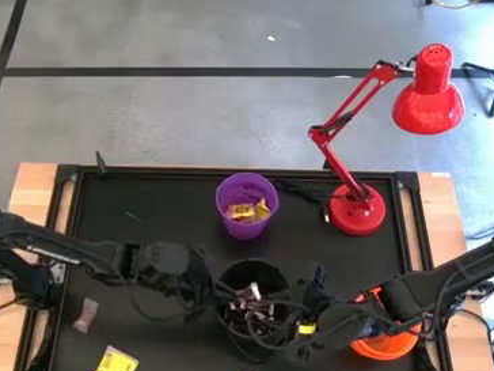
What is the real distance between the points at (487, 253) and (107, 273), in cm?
60.8
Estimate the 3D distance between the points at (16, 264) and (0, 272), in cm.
3.2
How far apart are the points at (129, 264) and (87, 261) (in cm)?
7.6
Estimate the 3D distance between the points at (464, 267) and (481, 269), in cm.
2.2
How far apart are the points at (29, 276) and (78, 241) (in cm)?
22.3
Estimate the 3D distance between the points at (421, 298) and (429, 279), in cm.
3.3
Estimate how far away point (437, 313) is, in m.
0.911
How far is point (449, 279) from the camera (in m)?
0.648
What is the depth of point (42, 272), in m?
0.915
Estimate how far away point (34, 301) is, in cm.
92.4
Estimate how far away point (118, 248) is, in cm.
77.6
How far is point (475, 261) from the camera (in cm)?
64.7
